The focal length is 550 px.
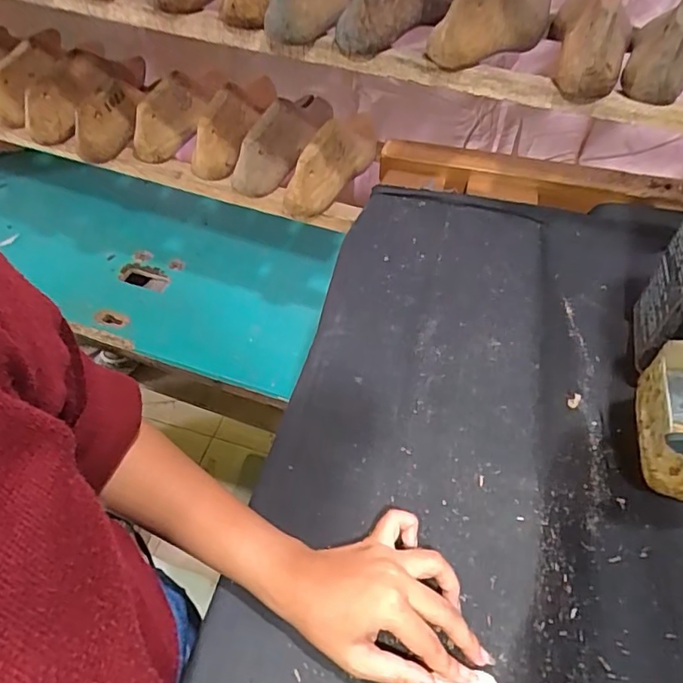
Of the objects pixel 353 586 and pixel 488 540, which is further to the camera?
pixel 488 540

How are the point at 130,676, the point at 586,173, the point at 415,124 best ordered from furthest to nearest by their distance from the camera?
the point at 415,124
the point at 586,173
the point at 130,676

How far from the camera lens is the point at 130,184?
116.5cm

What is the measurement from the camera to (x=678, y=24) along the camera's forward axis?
449mm

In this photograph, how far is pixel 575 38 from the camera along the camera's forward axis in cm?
50.9

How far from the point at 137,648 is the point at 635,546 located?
15.52 inches

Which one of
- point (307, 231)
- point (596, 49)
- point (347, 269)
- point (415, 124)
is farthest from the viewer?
point (415, 124)

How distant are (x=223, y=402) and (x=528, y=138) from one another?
0.833 m

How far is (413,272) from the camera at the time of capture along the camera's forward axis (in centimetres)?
60.7

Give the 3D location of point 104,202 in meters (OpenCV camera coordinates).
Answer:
(-0.481, -0.282, 1.109)

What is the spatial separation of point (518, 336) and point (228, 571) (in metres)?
0.345

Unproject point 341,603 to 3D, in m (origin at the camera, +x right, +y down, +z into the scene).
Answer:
(0.000, 0.164, 0.344)

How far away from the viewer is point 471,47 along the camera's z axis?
0.506 metres

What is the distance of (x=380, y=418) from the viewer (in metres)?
0.478

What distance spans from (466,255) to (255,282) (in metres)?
0.463

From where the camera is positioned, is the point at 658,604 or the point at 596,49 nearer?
the point at 658,604

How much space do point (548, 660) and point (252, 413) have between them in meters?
0.913

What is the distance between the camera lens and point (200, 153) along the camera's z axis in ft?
2.358

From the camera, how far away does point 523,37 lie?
57.0cm

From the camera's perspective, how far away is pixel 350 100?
110.9 cm

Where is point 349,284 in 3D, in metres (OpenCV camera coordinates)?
(0.008, -0.061, 0.588)

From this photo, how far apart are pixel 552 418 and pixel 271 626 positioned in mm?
303
